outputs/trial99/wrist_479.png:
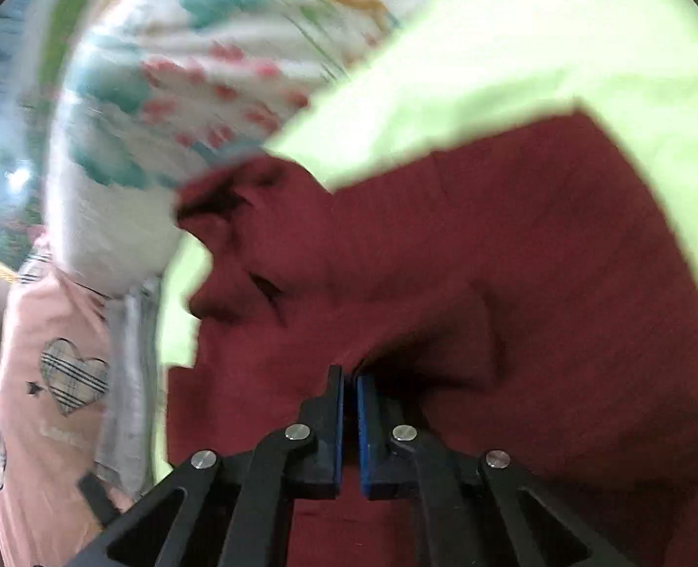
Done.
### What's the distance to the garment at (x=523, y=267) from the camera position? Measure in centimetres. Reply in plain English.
Its depth is about 11.2 centimeters.

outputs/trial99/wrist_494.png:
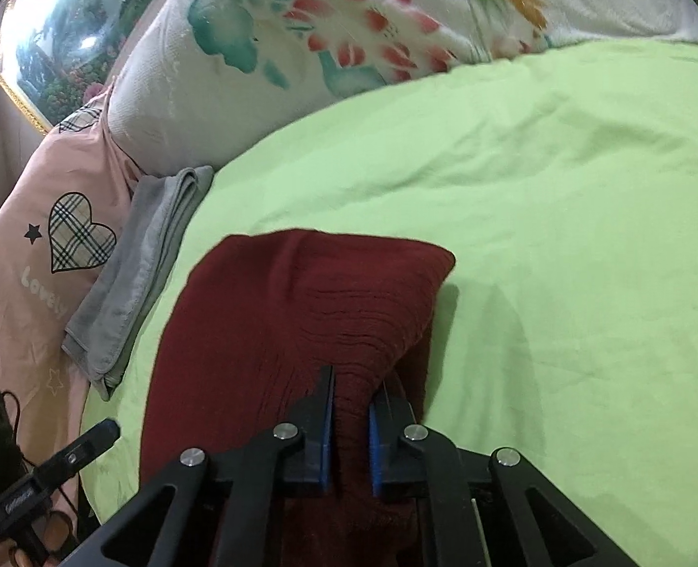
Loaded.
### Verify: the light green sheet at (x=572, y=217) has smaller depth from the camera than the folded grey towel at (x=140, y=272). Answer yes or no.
Yes.

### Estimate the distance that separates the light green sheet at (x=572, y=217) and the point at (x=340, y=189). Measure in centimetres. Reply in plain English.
Roughly 22.3 centimeters.

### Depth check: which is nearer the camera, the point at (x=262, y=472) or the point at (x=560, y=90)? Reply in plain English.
Should be the point at (x=262, y=472).

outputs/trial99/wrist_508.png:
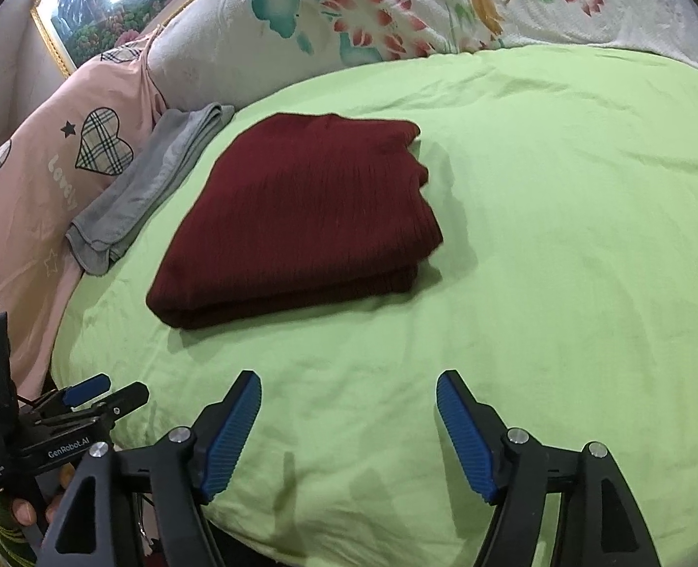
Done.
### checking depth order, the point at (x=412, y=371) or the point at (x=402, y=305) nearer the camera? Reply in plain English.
The point at (x=412, y=371) is closer to the camera.

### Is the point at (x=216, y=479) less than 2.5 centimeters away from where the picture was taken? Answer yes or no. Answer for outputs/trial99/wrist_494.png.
No.

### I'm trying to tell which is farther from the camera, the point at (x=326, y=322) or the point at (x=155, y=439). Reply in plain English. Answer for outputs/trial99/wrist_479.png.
My answer is the point at (x=155, y=439).

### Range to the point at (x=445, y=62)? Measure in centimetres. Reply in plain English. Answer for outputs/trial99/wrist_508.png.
About 42.2 centimeters from the camera.

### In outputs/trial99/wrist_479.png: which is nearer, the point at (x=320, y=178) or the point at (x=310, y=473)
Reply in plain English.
The point at (x=310, y=473).

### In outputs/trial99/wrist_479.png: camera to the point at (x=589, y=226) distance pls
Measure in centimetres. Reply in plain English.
Roughly 9.4 centimeters.

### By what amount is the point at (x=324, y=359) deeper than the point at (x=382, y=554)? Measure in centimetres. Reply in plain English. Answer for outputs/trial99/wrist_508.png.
The point at (x=324, y=359) is farther by 8.5 centimeters.

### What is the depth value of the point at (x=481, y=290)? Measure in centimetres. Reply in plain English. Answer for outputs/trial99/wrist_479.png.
Roughly 12.2 centimeters.

